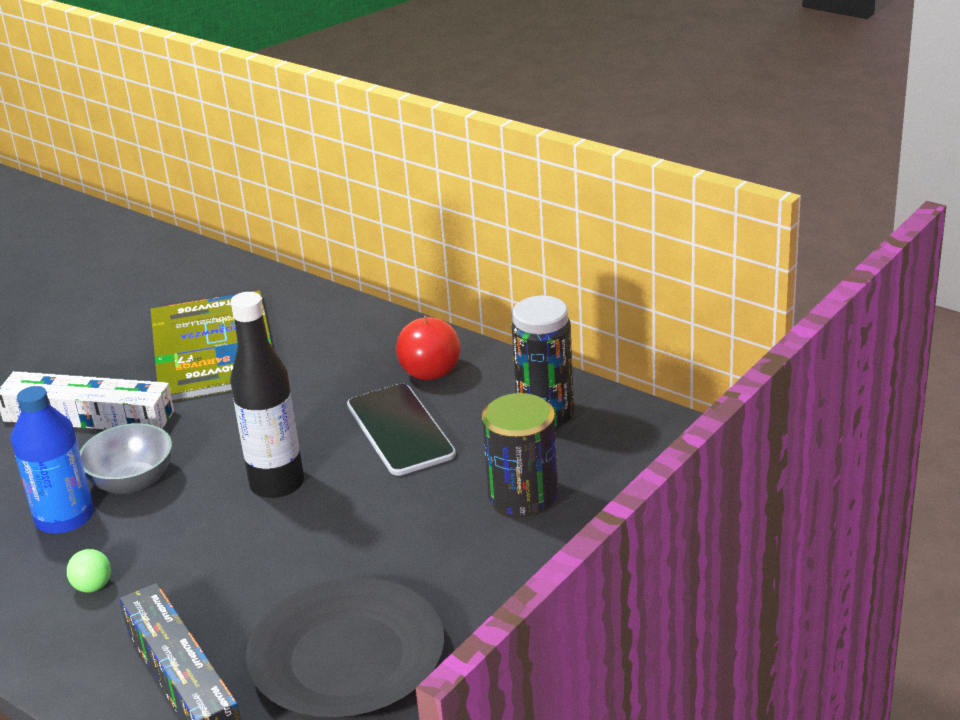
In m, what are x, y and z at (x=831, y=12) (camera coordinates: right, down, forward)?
(0.984, -0.973, 4.404)

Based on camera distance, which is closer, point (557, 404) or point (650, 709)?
point (650, 709)

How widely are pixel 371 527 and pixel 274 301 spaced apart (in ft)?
1.622

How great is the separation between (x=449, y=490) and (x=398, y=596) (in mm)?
188

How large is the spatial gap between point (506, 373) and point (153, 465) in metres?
0.422

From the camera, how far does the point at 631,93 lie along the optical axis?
13.233 feet

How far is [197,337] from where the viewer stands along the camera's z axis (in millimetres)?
1951

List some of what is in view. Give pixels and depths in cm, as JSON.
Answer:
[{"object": "bottle", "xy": [263, 405], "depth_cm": 162.3}, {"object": "box", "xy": [93, 399], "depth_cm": 179.7}]

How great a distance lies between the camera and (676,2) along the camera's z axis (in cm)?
454.4

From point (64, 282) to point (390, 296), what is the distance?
440 mm

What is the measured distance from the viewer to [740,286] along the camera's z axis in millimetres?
1717

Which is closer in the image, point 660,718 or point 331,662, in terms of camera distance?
point 660,718

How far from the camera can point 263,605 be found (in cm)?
154.6

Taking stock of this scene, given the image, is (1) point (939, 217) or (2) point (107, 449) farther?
(2) point (107, 449)

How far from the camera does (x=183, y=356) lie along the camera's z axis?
1.916m

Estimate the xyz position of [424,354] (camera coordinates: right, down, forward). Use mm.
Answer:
(-64, -6, 1815)

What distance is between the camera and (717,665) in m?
1.341

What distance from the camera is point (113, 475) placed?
1.734m
